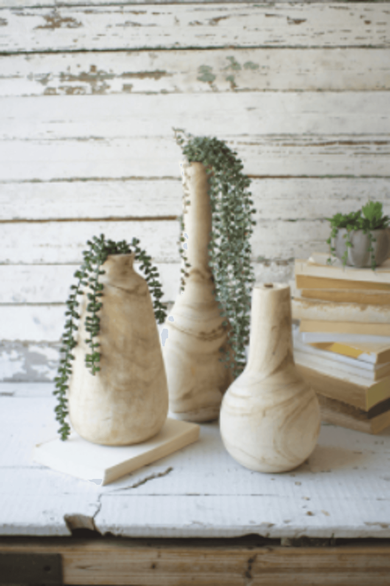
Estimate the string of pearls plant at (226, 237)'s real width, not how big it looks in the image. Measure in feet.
Just about 0.4 feet.
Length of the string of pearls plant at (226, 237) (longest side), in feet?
It comes to about 1.2 feet.
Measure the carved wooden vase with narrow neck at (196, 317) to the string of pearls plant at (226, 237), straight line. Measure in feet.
I'd say 0.4 feet.
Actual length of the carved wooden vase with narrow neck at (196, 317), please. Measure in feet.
1.3 feet or so.
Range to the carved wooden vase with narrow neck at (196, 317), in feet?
4.1 feet or so.
